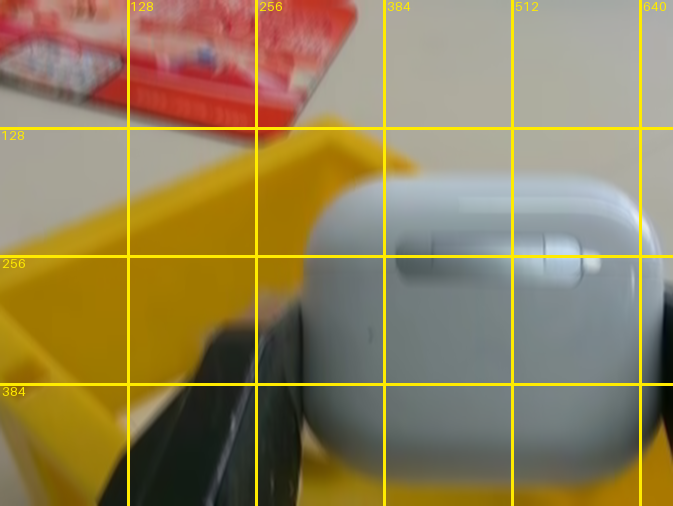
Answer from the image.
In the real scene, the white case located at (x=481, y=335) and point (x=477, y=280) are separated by 0.8 centimetres, point to point.
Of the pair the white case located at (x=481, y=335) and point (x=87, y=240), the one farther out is point (x=87, y=240).
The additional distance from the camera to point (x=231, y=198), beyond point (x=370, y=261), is 10.3 centimetres.
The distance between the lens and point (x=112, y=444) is 12.6 centimetres.
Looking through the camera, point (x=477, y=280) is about 8.7 centimetres away.
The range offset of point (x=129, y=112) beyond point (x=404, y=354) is 26.7 centimetres.
